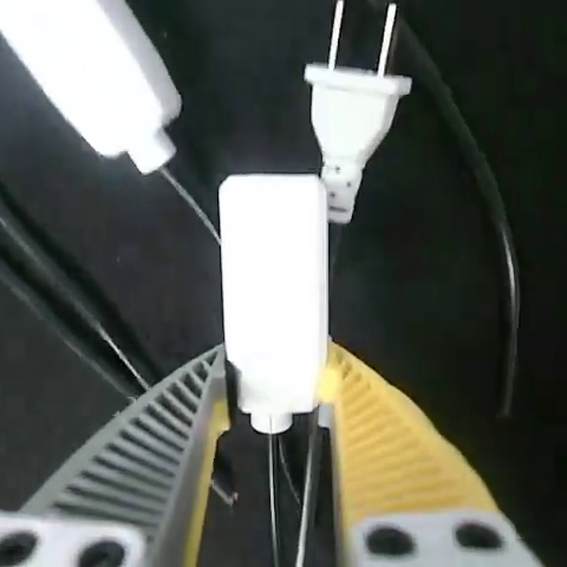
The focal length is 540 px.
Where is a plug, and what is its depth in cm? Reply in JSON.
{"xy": [358, 102], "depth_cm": 12.1}
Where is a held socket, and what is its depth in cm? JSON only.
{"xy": [274, 278], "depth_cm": 11.2}
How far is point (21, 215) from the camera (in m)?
0.14
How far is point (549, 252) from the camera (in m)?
0.15
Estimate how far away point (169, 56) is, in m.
0.13
